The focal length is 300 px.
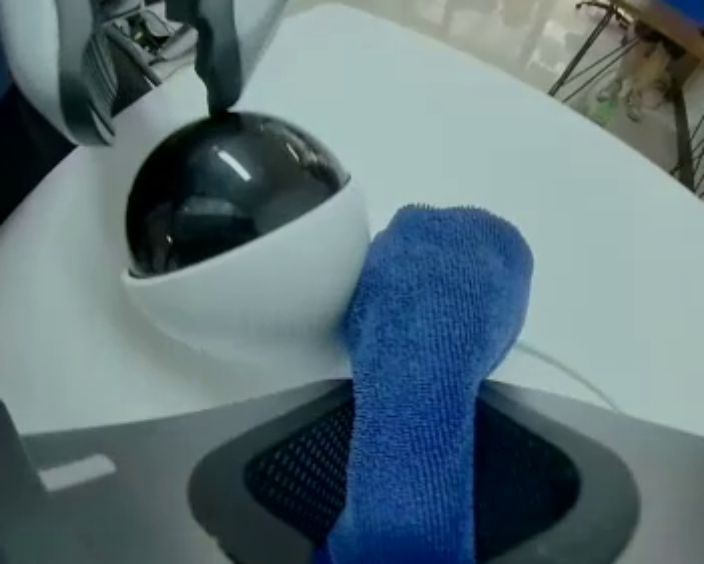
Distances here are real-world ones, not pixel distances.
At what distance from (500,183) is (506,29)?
2.359m

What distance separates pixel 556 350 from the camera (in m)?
0.142

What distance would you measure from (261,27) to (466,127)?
19.1 centimetres

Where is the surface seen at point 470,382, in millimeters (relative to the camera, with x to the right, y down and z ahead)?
(35, 31, 86)

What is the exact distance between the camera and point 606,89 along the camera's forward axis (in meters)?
1.048

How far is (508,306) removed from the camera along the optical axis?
95 mm

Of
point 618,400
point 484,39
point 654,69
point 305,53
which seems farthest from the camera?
point 484,39

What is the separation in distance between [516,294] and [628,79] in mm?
1877

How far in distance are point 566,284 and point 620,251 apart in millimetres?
58

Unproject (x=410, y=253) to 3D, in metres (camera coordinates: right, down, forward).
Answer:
(0.018, -0.009, 0.094)

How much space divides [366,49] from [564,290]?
281 millimetres

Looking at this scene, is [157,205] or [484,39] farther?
[484,39]

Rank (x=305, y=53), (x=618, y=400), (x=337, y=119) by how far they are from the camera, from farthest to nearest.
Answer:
(x=305, y=53) > (x=337, y=119) > (x=618, y=400)

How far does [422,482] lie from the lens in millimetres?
78

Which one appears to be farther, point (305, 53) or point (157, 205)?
point (305, 53)

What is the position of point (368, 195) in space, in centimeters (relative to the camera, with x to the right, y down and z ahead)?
(0.9, -5.4, 18.6)

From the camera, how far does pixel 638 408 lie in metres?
0.122

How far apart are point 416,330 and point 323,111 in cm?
20.0

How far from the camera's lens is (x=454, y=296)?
9.0cm

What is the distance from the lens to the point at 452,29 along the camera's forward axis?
1.494m

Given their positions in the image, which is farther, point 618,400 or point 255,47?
point 618,400

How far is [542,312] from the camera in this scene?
0.150m

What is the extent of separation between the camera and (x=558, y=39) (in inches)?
56.77
